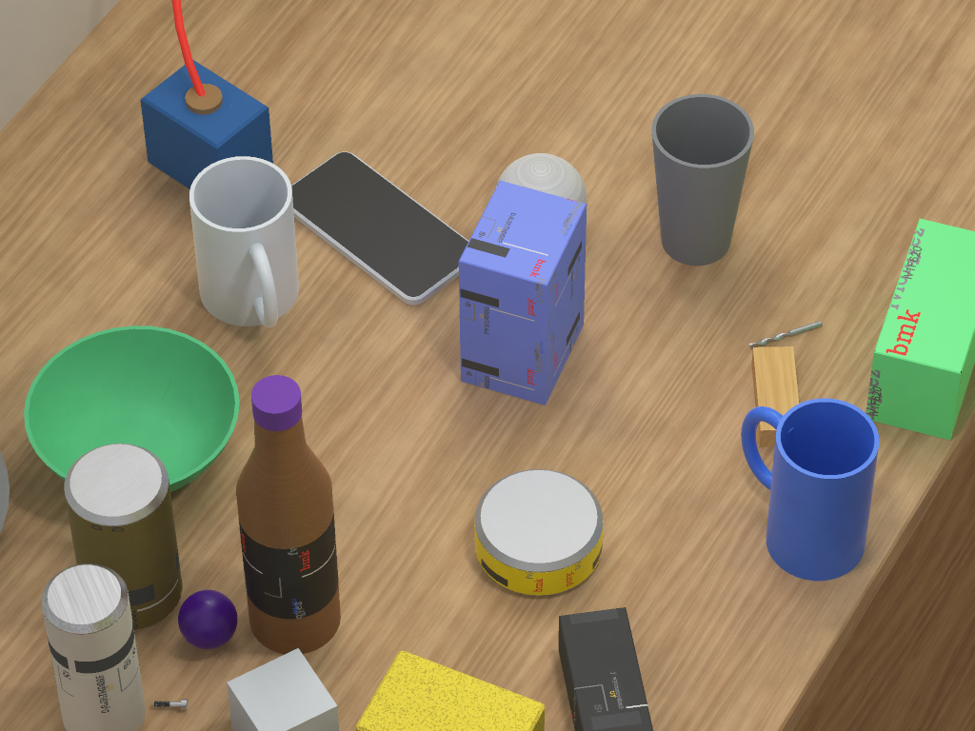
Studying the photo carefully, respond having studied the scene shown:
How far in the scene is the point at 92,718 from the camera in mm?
2094

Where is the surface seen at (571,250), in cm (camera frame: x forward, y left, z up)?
(224.8, -5.7, 7.7)

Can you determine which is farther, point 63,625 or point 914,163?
point 914,163

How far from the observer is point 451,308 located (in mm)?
2361

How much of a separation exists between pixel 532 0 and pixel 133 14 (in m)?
0.305

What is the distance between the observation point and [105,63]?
2.519 meters

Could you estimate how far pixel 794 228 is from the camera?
2408 mm

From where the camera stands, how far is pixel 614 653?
83.57 inches

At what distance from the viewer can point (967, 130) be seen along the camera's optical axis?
8.101ft

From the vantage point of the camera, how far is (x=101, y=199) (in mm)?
2430

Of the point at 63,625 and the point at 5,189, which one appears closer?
the point at 63,625

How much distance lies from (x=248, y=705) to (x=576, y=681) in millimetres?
208

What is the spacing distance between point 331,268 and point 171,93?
0.172m

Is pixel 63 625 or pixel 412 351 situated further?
pixel 412 351

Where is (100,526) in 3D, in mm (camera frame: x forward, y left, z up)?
(2094, 243, -101)

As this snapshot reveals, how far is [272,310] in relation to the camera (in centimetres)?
228.8

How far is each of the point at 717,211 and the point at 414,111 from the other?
0.899 feet

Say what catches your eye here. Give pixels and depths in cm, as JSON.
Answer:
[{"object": "bowl", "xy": [134, 400], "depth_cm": 230.1}, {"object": "can", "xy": [93, 649], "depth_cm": 203.8}]
